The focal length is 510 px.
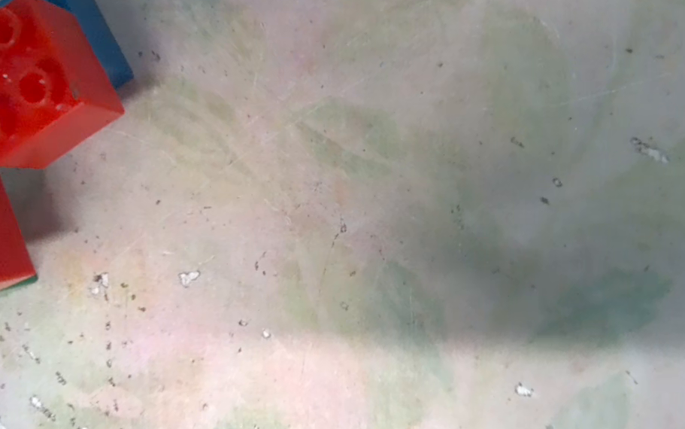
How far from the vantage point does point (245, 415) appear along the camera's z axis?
17.2cm

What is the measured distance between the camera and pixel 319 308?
16.7 centimetres

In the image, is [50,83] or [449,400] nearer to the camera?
[50,83]

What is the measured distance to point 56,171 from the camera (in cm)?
17.6

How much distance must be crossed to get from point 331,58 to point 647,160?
0.332ft

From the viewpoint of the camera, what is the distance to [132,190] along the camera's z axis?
0.173m

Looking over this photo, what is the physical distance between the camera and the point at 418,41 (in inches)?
6.25

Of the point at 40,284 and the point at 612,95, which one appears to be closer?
the point at 612,95

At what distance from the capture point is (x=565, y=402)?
0.159 meters

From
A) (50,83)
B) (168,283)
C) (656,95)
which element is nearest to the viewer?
(50,83)

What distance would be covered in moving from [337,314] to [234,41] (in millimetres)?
89

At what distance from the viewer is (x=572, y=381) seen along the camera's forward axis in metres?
0.159

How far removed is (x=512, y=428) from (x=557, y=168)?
78mm

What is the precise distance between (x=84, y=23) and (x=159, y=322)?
0.303 ft

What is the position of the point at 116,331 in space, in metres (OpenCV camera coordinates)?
(-0.078, 0.038, 0.176)

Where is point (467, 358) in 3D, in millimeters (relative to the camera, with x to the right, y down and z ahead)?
(40, 43, 162)

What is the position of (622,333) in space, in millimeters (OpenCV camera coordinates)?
(86, 34, 156)

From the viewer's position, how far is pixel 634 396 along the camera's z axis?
15.7 cm

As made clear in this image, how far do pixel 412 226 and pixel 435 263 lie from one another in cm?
1.3

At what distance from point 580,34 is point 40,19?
0.501 feet

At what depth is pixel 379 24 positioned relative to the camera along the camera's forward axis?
0.160m

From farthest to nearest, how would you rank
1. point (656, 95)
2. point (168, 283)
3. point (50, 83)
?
point (168, 283) > point (656, 95) > point (50, 83)
